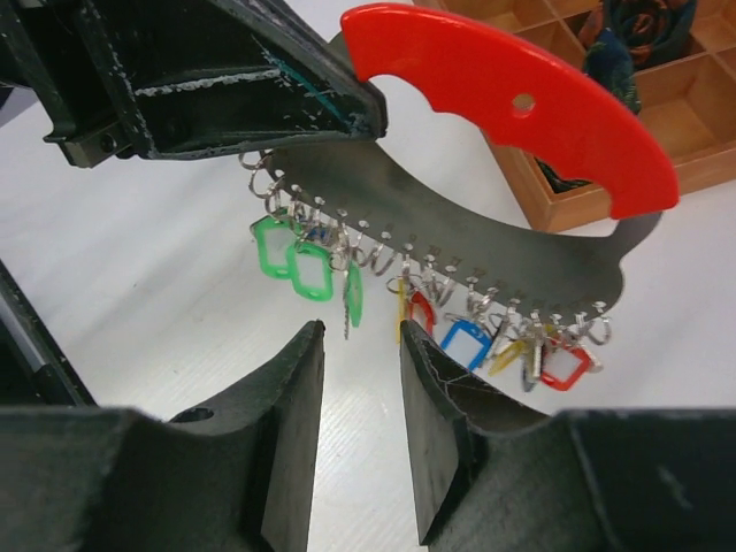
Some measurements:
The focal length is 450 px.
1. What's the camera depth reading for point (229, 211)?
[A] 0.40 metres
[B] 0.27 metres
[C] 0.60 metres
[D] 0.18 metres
[A]
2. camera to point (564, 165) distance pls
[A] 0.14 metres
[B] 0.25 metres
[A]
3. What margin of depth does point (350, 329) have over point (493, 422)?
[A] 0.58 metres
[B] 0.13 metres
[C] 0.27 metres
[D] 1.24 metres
[C]
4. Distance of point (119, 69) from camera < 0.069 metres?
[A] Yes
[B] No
[B]
